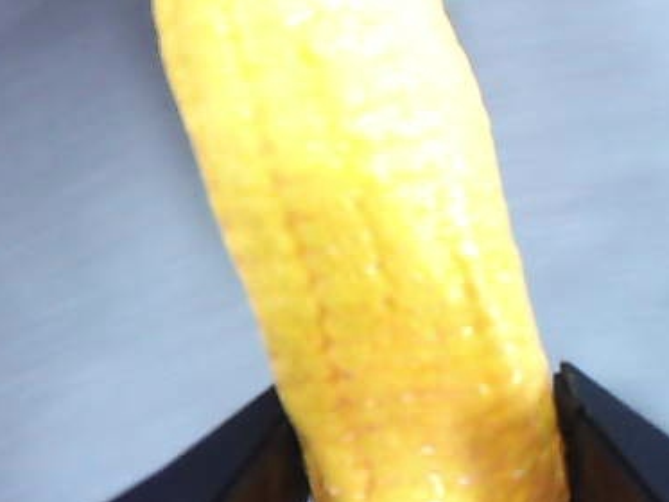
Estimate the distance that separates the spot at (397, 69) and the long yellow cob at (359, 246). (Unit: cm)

2.1 cm.

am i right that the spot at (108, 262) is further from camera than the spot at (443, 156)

Yes.

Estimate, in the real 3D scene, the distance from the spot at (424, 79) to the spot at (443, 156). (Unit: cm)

1.0 cm.

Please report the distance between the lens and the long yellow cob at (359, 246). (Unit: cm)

9.6 cm.

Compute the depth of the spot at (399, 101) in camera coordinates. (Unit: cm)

9.4 cm.

